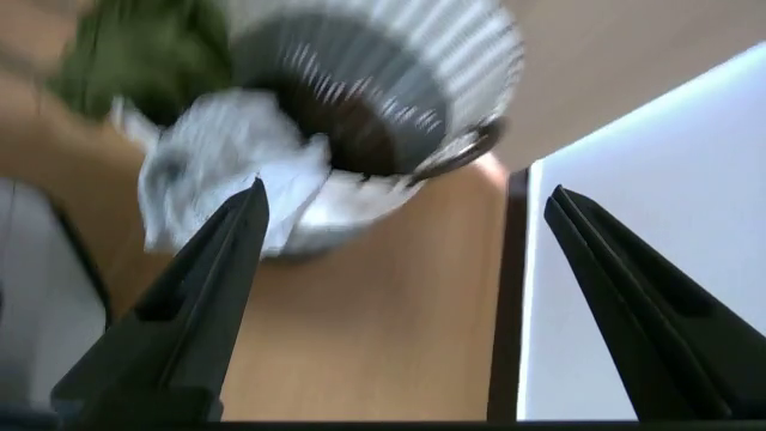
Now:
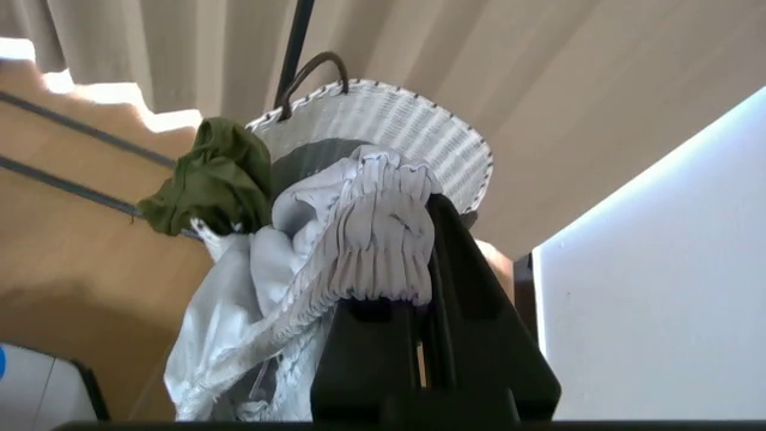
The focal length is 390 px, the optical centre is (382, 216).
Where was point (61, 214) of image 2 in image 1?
out of view
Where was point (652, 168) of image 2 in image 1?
[691, 89]
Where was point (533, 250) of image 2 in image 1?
[534, 162]
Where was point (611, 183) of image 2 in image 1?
[636, 102]
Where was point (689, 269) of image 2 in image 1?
[706, 210]
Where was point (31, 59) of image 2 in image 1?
out of view
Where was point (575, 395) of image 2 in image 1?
[552, 318]
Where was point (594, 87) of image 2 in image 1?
out of view
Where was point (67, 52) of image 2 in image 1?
out of view
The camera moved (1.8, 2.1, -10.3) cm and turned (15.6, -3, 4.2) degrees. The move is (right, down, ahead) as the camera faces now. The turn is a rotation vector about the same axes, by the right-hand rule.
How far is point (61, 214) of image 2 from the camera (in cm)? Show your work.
In image 1: out of view, so can't triangulate
Estimated depth ≈ 76.4 cm
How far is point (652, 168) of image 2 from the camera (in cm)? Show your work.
In image 1: (691, 89)
Lens distortion: small
Without the rotation = (691, 89) rotated by (-15.6, 3, -4.2) degrees = (700, 174)
Shift in x = 700 − 652 = 48 px
Pixels from centre = 700 − 382 = 318 px
Depth = (focal length × move right − pixels from centre × move ahead) / shift = (390 × 1.8 − 318 × (-10.3)) / 48 = (702 − (-3275.4)) / 48 = 3977.4 / 48 = 82.9 cm
